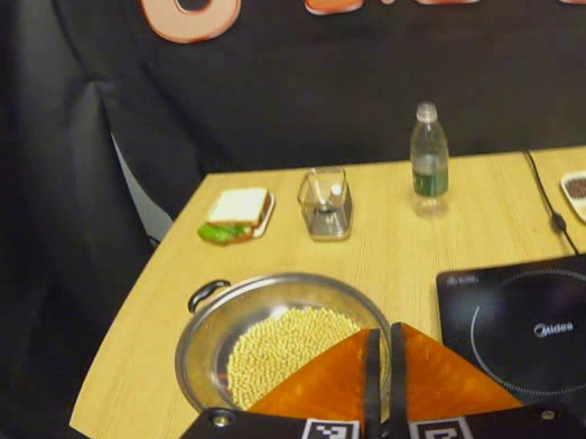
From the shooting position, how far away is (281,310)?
44.6 centimetres

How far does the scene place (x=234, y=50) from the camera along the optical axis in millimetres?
647

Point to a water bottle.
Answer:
(427, 153)

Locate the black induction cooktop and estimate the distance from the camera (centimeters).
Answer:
[552,336], 28.1 centimeters

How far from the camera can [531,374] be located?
0.26m

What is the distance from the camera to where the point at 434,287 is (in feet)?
1.44

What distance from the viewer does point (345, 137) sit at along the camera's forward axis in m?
0.76

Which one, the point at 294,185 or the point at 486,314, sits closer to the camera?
the point at 486,314

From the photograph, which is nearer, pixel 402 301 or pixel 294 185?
pixel 402 301

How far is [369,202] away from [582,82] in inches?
18.89

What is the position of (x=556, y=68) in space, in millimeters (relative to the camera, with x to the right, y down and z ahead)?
(461, -290, 452)

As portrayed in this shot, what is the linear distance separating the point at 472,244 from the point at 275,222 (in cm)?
34.4

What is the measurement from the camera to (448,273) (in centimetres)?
39.8

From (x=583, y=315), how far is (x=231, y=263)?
1.689ft

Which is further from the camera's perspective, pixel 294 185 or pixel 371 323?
pixel 294 185

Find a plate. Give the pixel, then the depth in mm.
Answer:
(264, 220), 640 mm

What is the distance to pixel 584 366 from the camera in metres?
0.24

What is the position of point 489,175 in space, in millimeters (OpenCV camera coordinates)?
(359, -83, 583)

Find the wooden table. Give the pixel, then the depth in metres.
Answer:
(435, 239), 0.505 metres

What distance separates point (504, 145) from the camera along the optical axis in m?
0.63

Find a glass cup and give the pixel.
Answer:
[324, 203]

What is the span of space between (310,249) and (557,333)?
1.263ft

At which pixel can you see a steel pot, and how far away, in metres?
[262, 328], 0.438 metres
